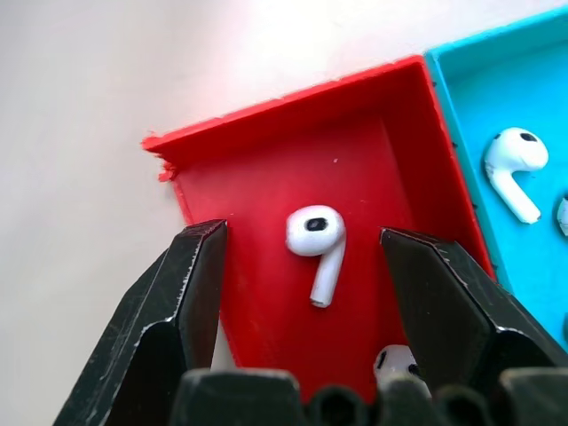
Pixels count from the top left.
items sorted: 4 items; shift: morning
Roughly how far is pixel (168,106) from pixel (497,264) in the actual scene in m? -> about 0.102 m
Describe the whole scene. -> Two open trays, one red and one blue, sit side by side on a pale surface with white earbuds in them. The black fingers of a gripper reach in from the bottom, on either side of an earbud in the red tray.
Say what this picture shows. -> A black gripper reaches over a red tray holding white earbuds, with a blue tray of more earbuds beside it.
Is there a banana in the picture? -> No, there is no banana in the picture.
how far apart the earbud at pixel (317,248) and pixel (187,280)
(Unit: m) -> about 0.043 m
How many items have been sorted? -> 4 items have been sorted.
how far away is the earbud at pixel (317,248) from the camera in this shot
(Unit: m) -> about 0.098 m
